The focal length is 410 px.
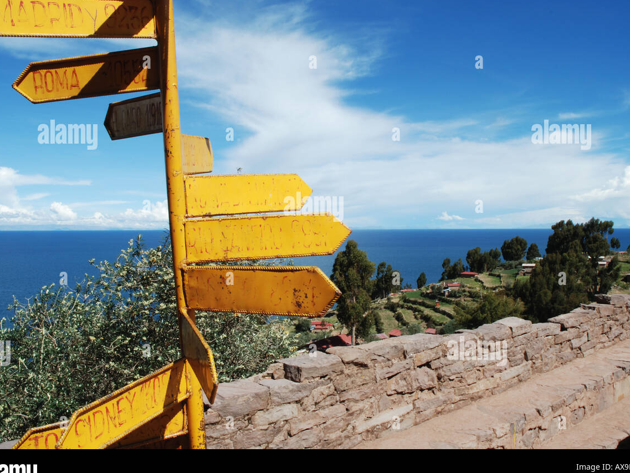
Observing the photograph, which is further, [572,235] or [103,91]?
[572,235]

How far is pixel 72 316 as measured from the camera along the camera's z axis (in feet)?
28.0

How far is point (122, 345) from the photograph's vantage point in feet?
27.9

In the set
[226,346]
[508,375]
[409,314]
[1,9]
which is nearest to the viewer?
[1,9]

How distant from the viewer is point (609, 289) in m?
30.3

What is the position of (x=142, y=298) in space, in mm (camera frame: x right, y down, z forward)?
(-3717, 1322, 8811)

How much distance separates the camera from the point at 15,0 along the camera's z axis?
2099 mm

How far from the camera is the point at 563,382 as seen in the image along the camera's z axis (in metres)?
6.50

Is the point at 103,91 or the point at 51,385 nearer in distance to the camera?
the point at 103,91

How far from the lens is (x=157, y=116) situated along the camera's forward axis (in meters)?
2.47

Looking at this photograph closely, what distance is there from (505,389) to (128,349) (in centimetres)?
711

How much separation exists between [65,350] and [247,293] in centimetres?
776

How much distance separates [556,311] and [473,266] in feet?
137

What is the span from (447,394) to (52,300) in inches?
338

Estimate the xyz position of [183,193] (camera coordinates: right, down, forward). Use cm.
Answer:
(-75, -24, 232)

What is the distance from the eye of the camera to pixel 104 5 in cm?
220

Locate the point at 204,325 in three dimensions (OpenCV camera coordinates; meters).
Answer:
(-2.32, 1.88, 8.63)

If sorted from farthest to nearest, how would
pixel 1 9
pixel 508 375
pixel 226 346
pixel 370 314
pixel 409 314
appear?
pixel 409 314, pixel 370 314, pixel 226 346, pixel 508 375, pixel 1 9

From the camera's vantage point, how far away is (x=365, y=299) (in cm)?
2952

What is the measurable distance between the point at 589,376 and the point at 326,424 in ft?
15.6

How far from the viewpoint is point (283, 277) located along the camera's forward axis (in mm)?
2079

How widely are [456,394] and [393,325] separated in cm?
3198

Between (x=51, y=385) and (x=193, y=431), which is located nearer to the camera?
(x=193, y=431)
